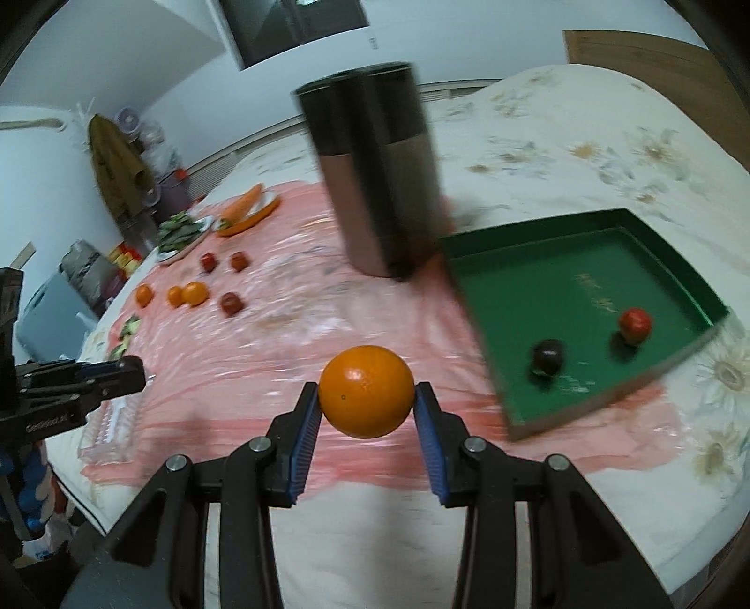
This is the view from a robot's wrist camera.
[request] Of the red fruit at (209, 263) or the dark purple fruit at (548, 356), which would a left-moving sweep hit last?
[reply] the red fruit
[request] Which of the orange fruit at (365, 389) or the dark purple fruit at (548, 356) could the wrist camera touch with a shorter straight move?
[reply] the orange fruit
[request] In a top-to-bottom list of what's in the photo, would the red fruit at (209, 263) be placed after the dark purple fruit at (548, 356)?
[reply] no
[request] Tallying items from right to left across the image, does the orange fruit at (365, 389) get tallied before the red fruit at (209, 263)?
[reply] yes
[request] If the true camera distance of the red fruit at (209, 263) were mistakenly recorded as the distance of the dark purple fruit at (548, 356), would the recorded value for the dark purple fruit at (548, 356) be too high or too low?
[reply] too high
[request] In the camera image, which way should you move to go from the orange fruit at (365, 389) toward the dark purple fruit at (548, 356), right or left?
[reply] right
